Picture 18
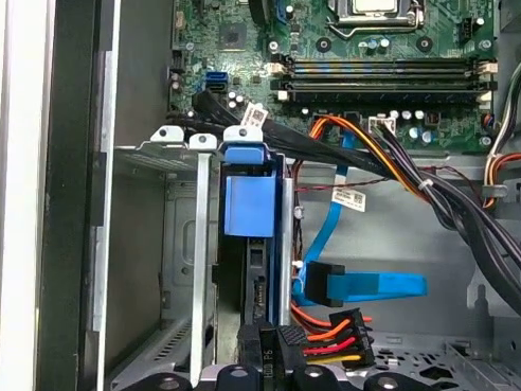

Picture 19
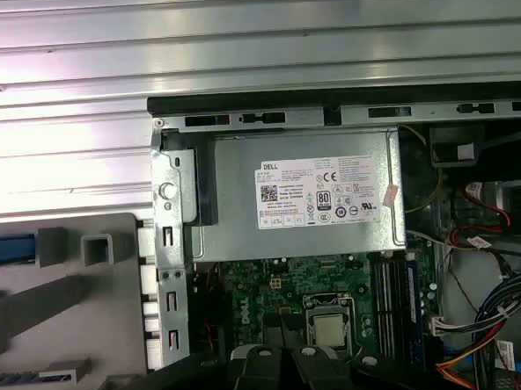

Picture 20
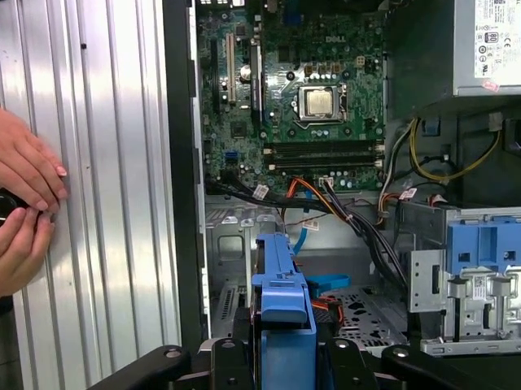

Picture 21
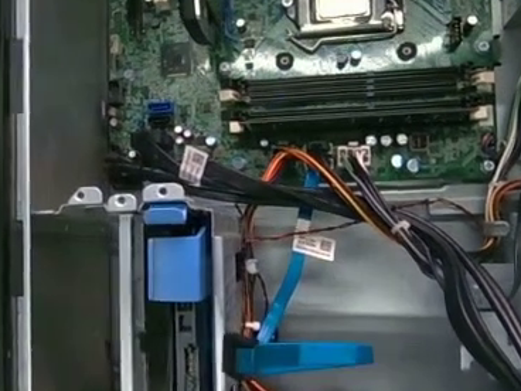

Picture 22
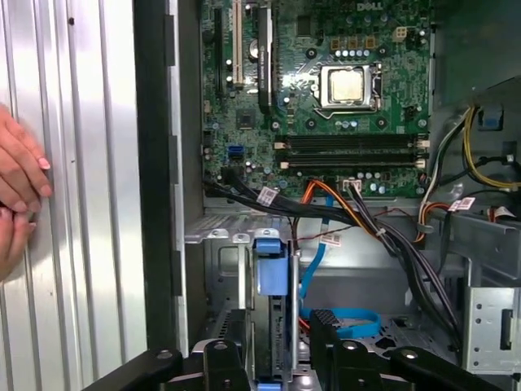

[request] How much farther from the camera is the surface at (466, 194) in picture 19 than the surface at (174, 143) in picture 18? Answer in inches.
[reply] 4.9
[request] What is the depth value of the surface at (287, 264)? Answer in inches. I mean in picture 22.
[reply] 9.0
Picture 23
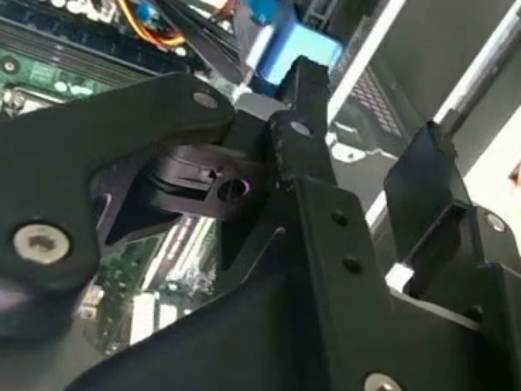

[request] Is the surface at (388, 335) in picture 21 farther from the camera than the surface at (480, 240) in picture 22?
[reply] yes
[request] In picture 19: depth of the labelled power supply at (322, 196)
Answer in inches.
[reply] 8.7
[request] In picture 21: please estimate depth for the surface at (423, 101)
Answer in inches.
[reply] 13.9
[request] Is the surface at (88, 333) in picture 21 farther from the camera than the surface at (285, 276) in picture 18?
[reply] yes
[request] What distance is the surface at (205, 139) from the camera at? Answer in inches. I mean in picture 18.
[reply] 7.4
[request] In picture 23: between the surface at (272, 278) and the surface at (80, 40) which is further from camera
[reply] surface at (80, 40)
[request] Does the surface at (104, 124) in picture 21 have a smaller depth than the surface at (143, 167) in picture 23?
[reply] no
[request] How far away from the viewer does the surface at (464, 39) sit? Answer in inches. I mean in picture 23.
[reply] 9.6
